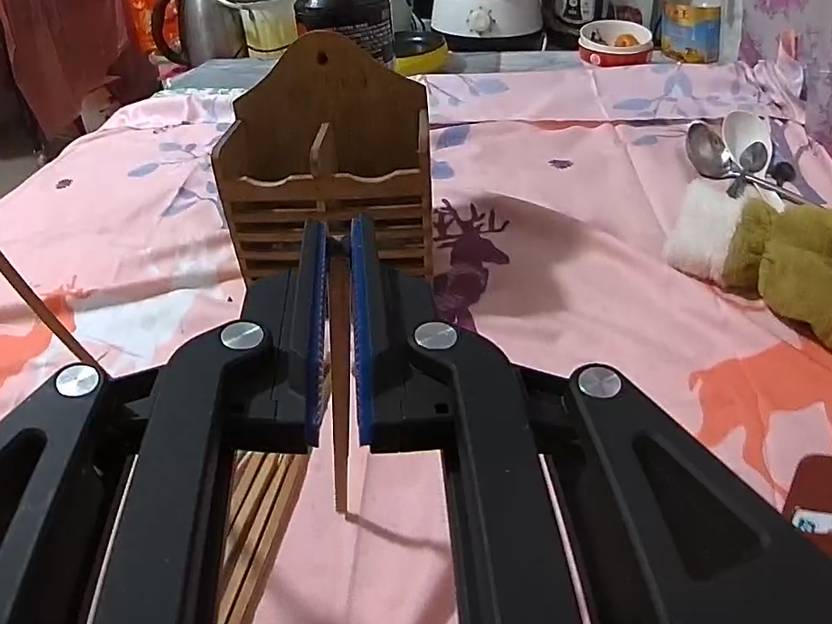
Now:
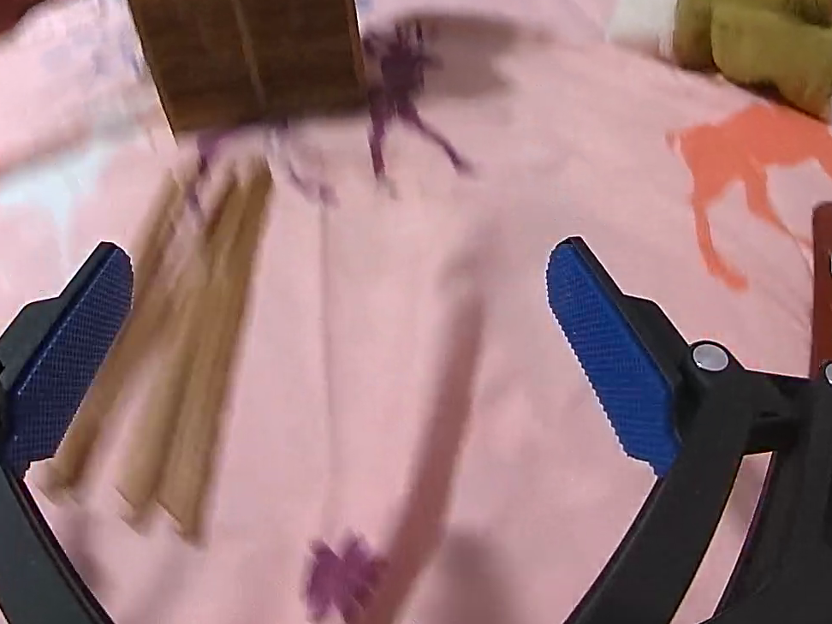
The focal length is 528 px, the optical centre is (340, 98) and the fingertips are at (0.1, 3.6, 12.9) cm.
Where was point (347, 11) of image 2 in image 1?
[423, 226]
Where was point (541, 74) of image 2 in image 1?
[593, 288]
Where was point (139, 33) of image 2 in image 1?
[223, 204]
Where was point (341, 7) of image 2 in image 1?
[419, 225]
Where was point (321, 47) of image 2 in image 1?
[395, 251]
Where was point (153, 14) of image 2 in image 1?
[239, 199]
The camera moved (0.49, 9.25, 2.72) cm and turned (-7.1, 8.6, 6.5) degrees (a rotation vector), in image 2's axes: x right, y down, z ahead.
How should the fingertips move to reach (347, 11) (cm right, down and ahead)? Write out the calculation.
In image 1: (423, 226)
Lens distortion: small
With the camera's turn undone = (423, 226) rotated by (7.1, -8.6, -6.5) degrees = (352, 152)
Disparity in y = 152 - 11 = 141 px
Pixels from centre = 152 - 98 = 54 px
Depth = (focal length × move down - pixels from centre × move ahead) / disparity = (528 × 9.25 - 54 × 2.72) / 141 = (4884 - 146.88) / 141 = 4737.12 / 141 = 33.6 cm
Right of the camera = (x - centre x) × depth / focal length = (347 - 340) × 33.6 / 528 = 0.4 cm
Down from the camera = (y - centre y) × depth / focal length = (11 - 98) × 33.6 / 528 = -5.5 cm
From the fingertips = (right, down, depth) - fingertips = (0.4, -5.5, 33.6) - (0.1, 3.6, 12.9) = (0.3, -9.1, 20.7) cm
Would the fingertips close on that exact spot? no
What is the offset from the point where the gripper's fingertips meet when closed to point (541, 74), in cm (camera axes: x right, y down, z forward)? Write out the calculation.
In image 1: (593, 288)
Lens distortion: too large to triangulate
Depth by eye ≈ 34.8 cm
Right of the camera ≈ 14.0 cm
Down from the camera ≈ -1.7 cm
From the fingertips = (right, down, depth) - fingertips = (14.0, -1.7, 34.8) - (0.1, 3.6, 12.9) = (13.9, -5.3, 21.9) cm
Would the fingertips close on that exact spot? no
